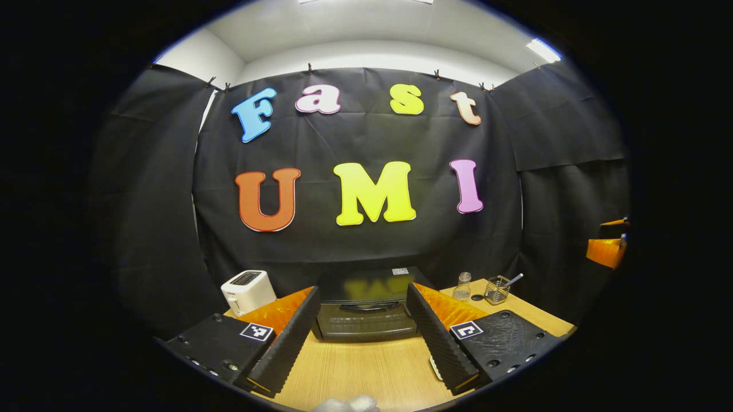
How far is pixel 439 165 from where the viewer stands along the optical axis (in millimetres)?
771

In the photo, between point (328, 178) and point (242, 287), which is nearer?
point (242, 287)

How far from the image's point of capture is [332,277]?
1.665 ft

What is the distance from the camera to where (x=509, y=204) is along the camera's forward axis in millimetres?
765

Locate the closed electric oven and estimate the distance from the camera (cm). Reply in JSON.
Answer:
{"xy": [367, 311], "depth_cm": 33.8}

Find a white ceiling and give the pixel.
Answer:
[344, 28]

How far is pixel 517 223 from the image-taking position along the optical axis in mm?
764

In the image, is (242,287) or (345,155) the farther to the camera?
(345,155)

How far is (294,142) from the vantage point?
732 millimetres

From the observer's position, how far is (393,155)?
76.5 cm

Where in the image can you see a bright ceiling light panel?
[543,51]

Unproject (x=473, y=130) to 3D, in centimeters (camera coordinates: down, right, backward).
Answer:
(-48.7, 57.9, -77.2)

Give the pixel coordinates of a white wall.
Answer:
(378, 60)

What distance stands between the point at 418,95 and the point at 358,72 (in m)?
0.37

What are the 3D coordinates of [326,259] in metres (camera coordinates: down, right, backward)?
(0.225, -0.157, -0.704)

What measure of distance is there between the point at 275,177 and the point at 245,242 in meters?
0.35

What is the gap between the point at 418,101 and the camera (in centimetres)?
77.3

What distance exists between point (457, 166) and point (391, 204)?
1.271 ft

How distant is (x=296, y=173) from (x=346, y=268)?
0.50m

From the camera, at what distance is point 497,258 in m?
0.76

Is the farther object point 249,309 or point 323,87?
point 323,87
